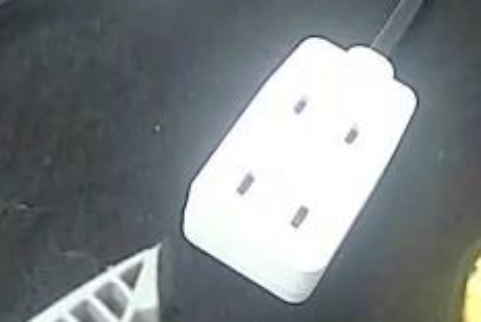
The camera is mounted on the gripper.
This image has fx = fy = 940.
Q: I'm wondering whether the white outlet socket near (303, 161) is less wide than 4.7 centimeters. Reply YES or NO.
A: YES
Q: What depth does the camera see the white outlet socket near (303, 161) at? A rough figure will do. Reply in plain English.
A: Judging by eye, the white outlet socket near (303, 161) is 18 centimeters from the camera.
